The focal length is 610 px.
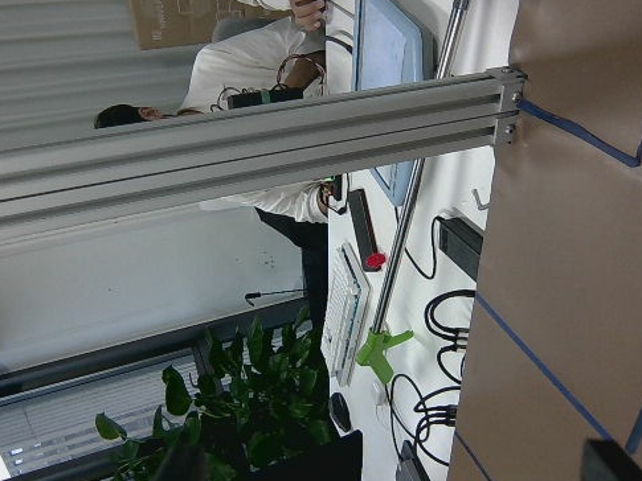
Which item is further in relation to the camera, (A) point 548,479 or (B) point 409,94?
(A) point 548,479

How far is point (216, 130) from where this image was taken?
0.453 meters

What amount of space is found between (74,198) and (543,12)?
15.45 inches

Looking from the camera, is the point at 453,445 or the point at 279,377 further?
the point at 279,377

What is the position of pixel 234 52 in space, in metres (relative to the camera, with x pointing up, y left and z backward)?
(0.454, 0.206, -1.475)

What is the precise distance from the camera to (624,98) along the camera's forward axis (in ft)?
1.420

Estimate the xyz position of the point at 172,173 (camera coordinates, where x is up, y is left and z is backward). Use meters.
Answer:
(0.050, 0.110, -0.458)

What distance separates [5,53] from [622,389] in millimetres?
3060

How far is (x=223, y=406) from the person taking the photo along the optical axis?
2.915m

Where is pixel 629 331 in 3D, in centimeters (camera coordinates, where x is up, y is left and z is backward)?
(-7.3, -24.7, -48.0)

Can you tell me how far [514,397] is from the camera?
669 mm

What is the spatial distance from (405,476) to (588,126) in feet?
2.996

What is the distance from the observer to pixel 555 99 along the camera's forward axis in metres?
0.498

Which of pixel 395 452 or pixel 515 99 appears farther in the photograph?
pixel 395 452

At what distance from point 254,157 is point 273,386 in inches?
98.45

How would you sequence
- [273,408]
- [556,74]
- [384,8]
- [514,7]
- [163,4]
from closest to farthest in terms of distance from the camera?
[556,74] → [514,7] → [384,8] → [163,4] → [273,408]

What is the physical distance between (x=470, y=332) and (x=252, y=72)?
0.945 metres

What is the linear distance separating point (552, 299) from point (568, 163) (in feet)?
0.443

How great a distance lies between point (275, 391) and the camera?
284.8 cm

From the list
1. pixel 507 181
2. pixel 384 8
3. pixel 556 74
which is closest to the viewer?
pixel 556 74

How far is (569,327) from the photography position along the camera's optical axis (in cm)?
55.0

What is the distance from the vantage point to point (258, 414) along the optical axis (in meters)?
2.858

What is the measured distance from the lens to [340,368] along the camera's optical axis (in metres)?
1.464
